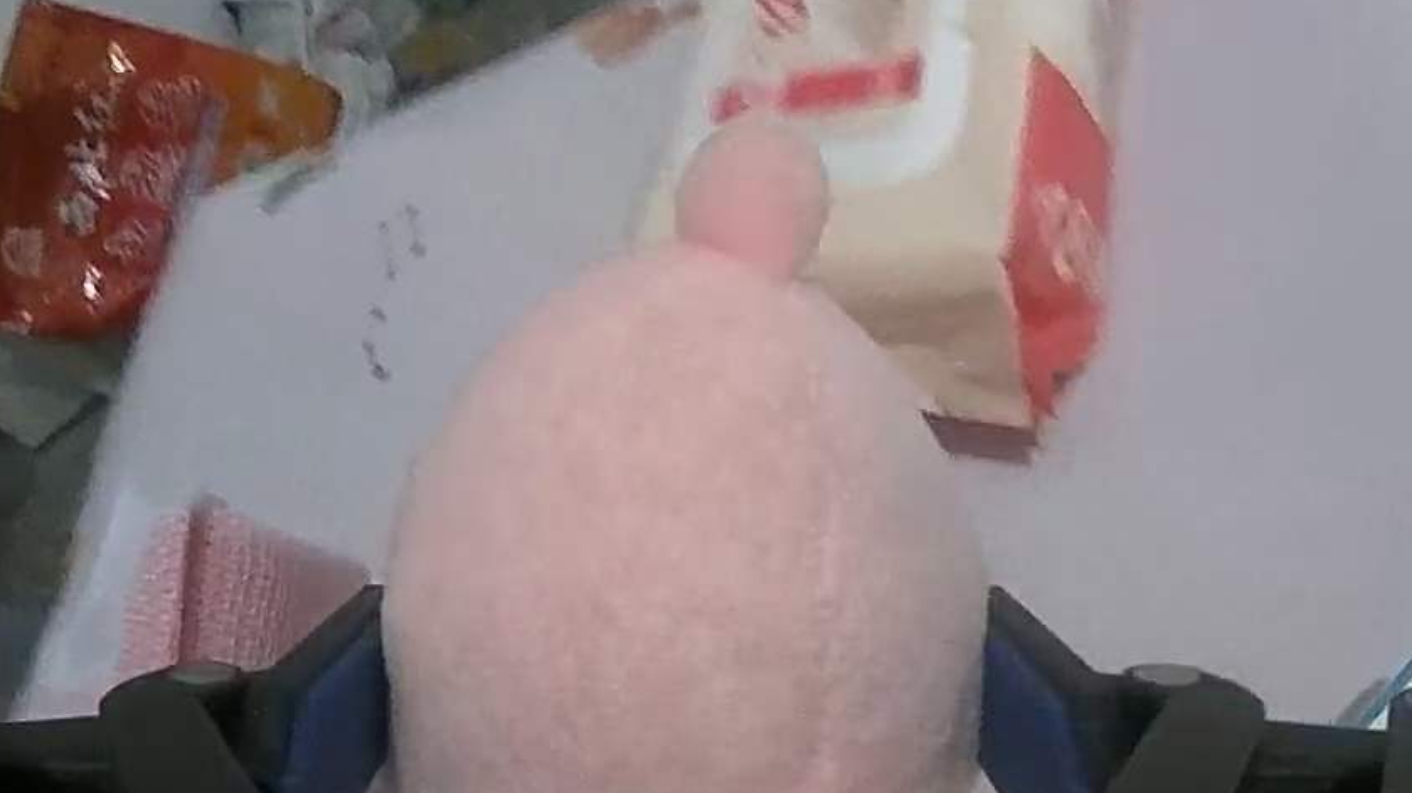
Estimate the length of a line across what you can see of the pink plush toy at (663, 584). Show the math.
Actual size ≈ 5.8 cm
Endpoints: (385, 636), (974, 528)
Size in pixels = sqrt((974 - 385)^2 + (636 - 528)^2) = 599 px
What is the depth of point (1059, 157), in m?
0.254
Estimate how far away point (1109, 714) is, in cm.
9.7
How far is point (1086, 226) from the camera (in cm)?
25.6
